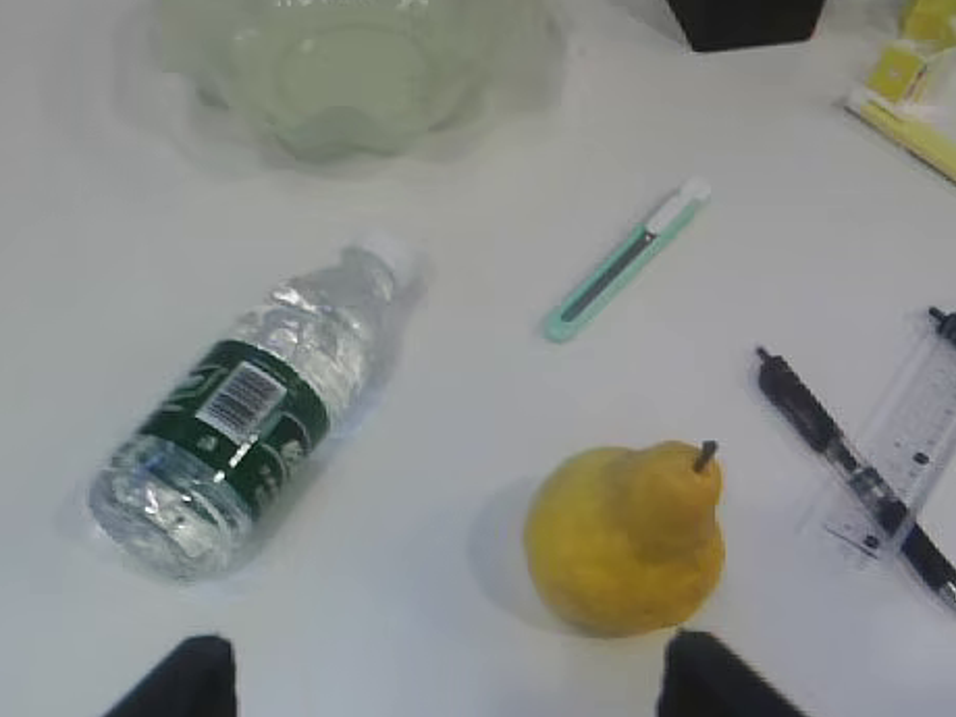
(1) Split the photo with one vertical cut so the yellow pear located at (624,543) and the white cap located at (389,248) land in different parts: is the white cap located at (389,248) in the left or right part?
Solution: Left
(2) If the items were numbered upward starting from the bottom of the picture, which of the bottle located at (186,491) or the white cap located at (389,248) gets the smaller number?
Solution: The bottle
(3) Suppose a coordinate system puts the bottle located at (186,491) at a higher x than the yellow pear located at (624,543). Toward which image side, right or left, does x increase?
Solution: Left
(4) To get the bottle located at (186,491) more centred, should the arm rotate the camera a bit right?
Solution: No
